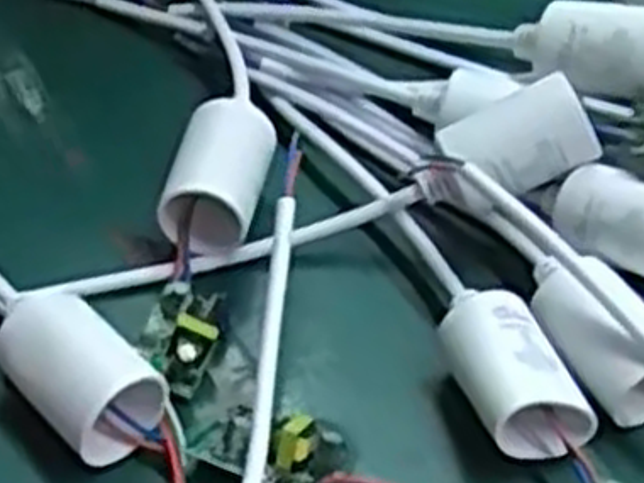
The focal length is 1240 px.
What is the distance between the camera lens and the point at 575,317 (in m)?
0.344

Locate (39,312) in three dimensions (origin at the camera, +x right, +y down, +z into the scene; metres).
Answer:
(-0.076, 0.019, 0.335)

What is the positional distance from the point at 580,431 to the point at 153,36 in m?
0.218

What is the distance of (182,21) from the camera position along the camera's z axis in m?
0.451

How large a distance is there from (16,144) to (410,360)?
6.48 inches

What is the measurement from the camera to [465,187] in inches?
14.20

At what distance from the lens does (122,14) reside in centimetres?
46.1

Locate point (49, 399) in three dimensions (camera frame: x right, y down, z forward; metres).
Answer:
(-0.070, 0.041, 0.322)

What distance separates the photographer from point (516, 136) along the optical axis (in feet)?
1.192

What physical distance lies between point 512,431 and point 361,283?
0.080 m

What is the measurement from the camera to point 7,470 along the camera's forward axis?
0.335m

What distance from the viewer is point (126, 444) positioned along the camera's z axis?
33.1 centimetres

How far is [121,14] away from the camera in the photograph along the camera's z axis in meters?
0.460

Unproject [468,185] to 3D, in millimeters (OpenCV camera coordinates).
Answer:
(43, -16, 360)

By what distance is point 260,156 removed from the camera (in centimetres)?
38.4

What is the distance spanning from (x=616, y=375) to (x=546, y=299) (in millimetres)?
32
